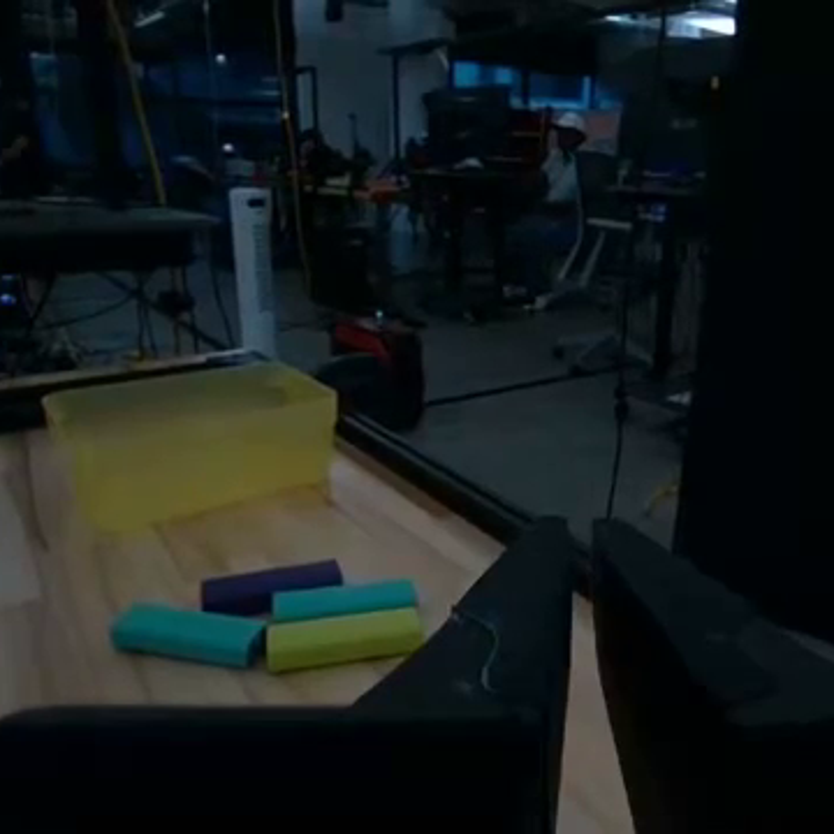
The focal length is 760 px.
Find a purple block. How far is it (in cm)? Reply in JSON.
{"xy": [232, 594], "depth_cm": 40.4}
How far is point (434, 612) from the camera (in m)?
0.417
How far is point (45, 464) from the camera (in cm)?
59.3
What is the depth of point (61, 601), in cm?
41.4
